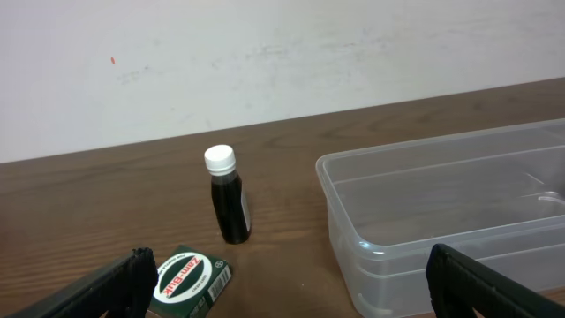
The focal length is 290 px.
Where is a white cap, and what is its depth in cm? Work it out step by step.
Location: (218, 155)
Edge pixels: (216, 146), (223, 174)
Size in pixels = sqrt((223 - 216)^2 + (174 - 146)^2) = 29 px
True size ≈ 3.1 cm
Distance = focal length * true size / size in pixels = 290 * 3.1 / 29 = 31.0 cm
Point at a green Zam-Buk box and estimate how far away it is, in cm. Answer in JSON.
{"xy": [195, 275], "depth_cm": 27.9}
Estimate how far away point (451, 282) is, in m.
0.081
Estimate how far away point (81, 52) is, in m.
0.505
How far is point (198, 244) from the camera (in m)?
0.348
